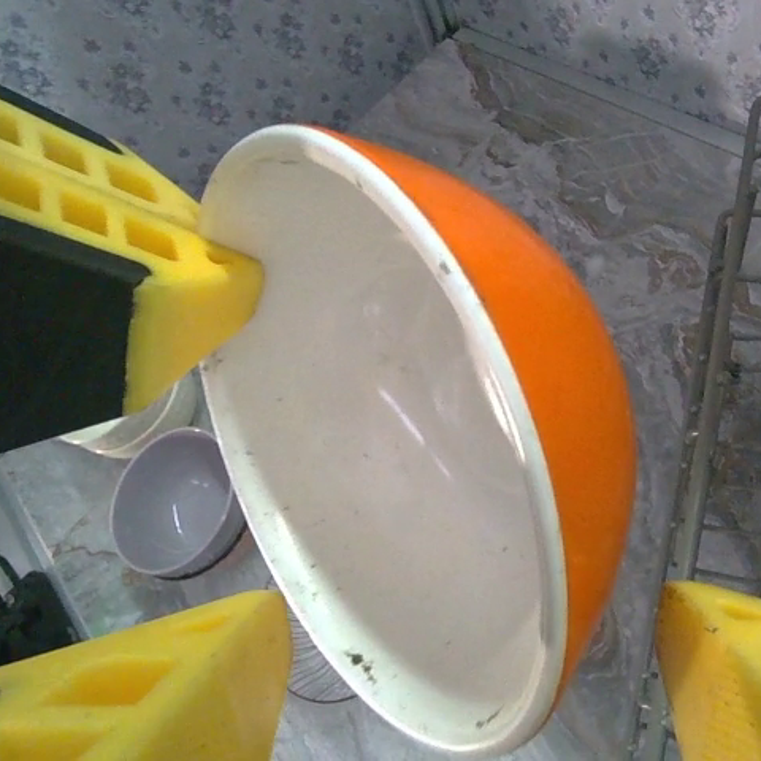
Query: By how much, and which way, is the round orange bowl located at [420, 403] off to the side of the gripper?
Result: left: 0.5 inches
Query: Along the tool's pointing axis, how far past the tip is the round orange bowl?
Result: around 2.9 inches
